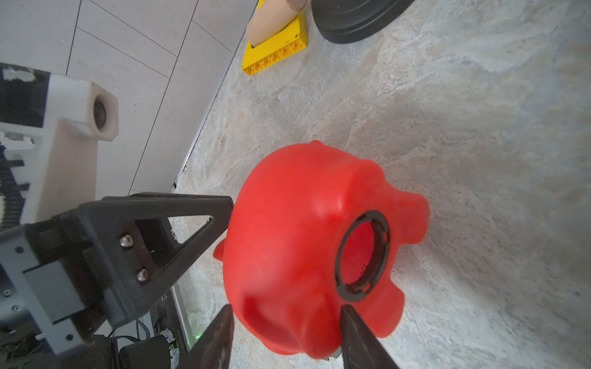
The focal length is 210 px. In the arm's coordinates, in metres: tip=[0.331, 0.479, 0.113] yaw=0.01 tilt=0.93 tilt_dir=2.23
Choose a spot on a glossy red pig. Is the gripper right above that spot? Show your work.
Glossy red pig: pixel (288, 239)
Going straight down, the gripper lands at: (287, 313)
Error right in the image ≈ 0.015 m
Error up in the image ≈ 0.031 m
Image right, in the arm's axes = (cos(yaw), sin(yaw)) = (cos(0.01), sin(0.01)) = (1.000, 0.010)
Image up, in the arm's axes = (-sin(yaw), cos(yaw)) = (-0.010, 1.000)
Move = error right × image right + error up × image up = 0.015 × (1.000, 0.010) + 0.031 × (-0.010, 1.000) = (0.015, 0.031) m
Target = tip + move = (0.331, 0.479) + (0.015, 0.031) = (0.346, 0.510) m
Length of the move = √(0.015² + 0.031²) = 0.034 m
Lined up (within 0.02 m)? 0.034 ≥ 0.02, so no
